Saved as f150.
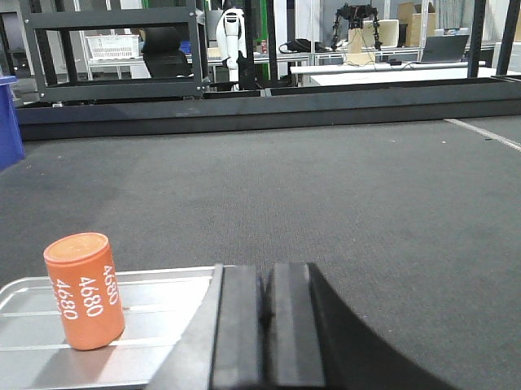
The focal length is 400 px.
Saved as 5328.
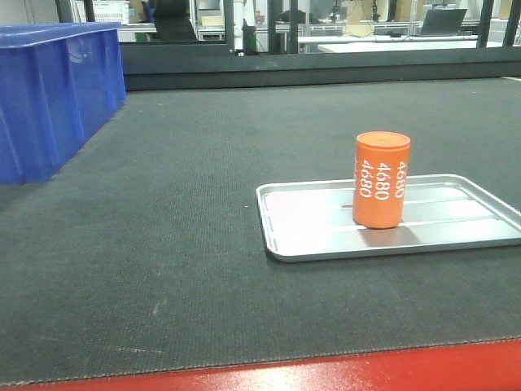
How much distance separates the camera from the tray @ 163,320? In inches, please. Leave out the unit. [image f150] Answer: 13.5
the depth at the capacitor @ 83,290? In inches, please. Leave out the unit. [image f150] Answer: 11.7
